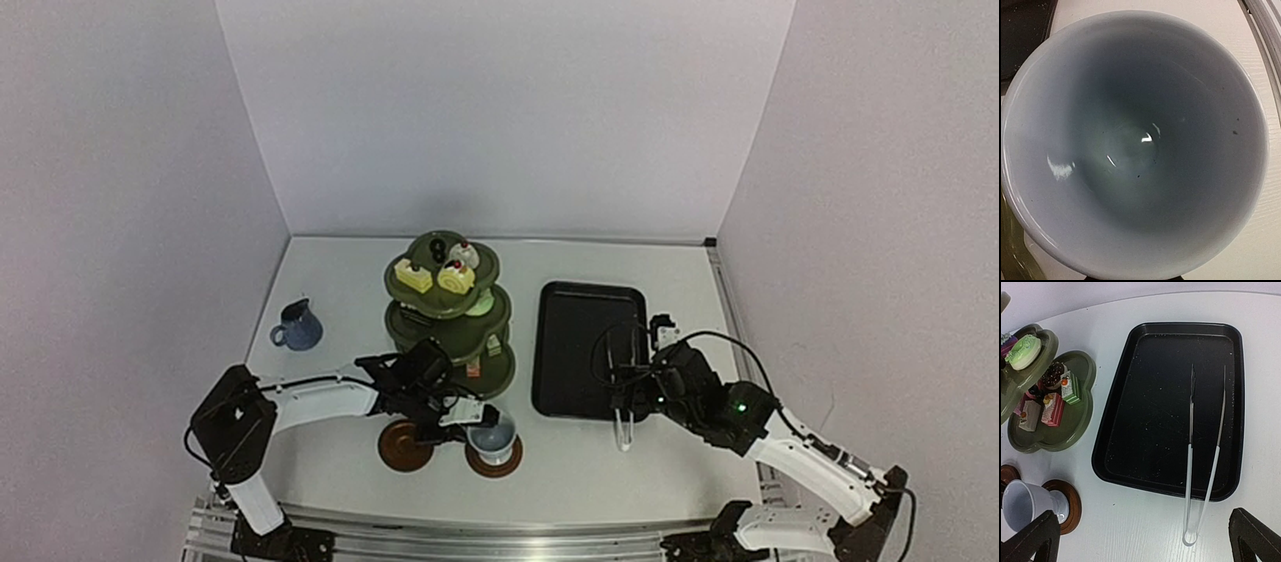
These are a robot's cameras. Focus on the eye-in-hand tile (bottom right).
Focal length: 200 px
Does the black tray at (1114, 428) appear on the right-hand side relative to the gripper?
Nope.

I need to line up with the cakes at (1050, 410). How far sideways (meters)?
0.190 meters to the left.

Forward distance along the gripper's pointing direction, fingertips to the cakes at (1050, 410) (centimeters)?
About 29.2 centimeters.

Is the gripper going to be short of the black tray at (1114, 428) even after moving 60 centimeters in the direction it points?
Nope.

